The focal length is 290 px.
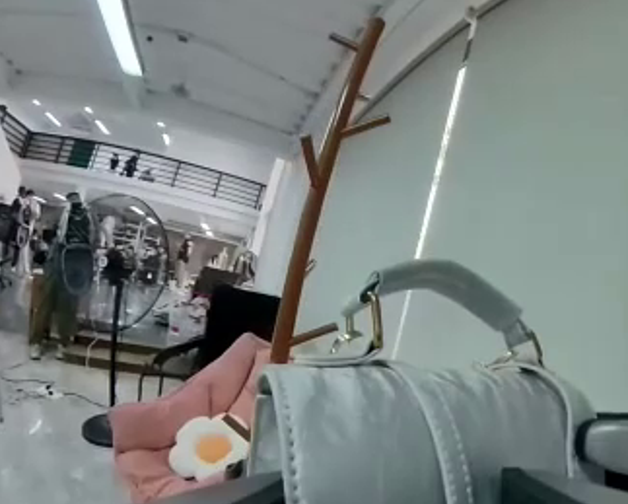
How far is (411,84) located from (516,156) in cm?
94.8

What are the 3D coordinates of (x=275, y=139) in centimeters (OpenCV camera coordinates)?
(-40.5, -110.8, 303.5)

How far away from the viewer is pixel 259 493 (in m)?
0.06

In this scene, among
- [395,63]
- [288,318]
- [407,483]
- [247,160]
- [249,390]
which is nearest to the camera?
[407,483]

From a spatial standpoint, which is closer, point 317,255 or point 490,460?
point 490,460

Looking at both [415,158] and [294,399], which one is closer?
[294,399]

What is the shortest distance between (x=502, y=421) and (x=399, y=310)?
3.027ft

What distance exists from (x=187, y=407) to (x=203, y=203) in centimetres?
457.9

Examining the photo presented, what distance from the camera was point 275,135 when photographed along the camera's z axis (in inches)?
119.26

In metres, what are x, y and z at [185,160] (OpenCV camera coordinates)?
(-2.142, -1.544, 5.099)

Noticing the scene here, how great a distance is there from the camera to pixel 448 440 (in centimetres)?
6.8

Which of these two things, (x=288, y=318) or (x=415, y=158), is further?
(x=415, y=158)

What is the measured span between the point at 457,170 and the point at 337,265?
2.896 feet

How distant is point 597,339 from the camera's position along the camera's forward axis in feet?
1.15

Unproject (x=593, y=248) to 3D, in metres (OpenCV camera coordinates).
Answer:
(0.529, -0.043, 0.412)

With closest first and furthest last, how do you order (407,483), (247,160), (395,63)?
1. (407,483)
2. (395,63)
3. (247,160)

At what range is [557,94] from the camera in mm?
591

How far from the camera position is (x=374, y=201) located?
141.0 centimetres

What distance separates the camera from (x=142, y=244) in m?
4.60

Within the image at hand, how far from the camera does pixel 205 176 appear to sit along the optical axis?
5.17m

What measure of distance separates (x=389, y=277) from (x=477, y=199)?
0.80 metres

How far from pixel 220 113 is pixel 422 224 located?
2.60 m

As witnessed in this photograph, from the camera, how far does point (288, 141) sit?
10.062 feet
